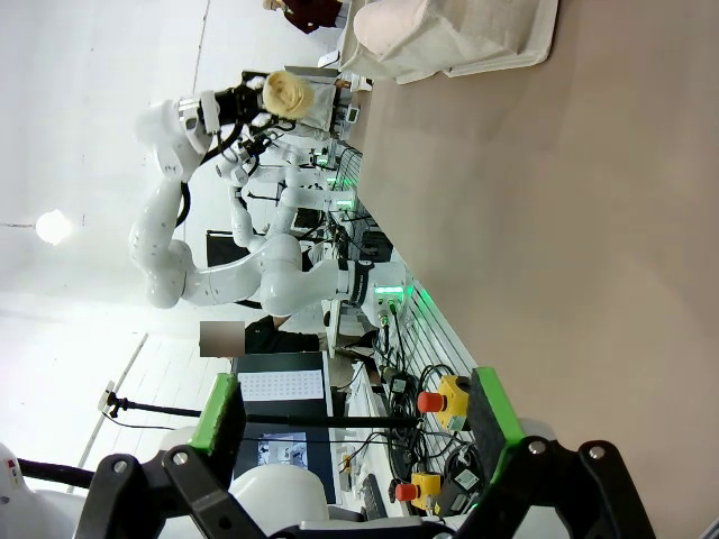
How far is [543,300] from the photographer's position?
0.322 m

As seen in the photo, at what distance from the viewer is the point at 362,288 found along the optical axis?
3.615 ft

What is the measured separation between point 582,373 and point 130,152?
16.024 feet

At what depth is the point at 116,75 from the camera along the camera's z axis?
12.105ft

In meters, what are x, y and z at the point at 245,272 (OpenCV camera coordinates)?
(-0.293, -0.012, 1.014)

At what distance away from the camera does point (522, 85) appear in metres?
0.365

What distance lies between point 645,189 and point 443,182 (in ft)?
1.217

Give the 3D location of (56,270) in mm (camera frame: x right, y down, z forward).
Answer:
(-3676, -85, 3984)

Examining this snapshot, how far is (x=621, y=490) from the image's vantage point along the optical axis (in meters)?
0.071

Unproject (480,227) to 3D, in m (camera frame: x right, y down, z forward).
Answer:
(0.135, -0.056, 0.447)

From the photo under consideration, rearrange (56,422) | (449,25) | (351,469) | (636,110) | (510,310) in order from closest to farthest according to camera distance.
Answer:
(636,110) → (449,25) → (510,310) → (351,469) → (56,422)

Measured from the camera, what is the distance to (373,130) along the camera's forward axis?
3.600ft

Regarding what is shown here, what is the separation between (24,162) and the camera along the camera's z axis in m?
3.548

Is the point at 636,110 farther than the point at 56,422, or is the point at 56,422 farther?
the point at 56,422

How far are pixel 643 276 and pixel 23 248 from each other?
5.592 metres

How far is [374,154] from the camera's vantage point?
3.428 ft

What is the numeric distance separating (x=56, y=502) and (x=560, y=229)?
562 mm

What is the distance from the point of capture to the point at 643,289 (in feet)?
0.704

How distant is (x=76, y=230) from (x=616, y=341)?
5.138m

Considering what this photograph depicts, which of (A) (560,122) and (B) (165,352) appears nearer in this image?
(A) (560,122)

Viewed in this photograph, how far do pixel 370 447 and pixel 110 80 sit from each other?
472.3cm

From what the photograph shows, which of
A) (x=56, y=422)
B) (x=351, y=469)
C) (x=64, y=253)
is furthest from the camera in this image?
(x=64, y=253)

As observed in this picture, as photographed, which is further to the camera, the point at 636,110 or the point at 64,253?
the point at 64,253
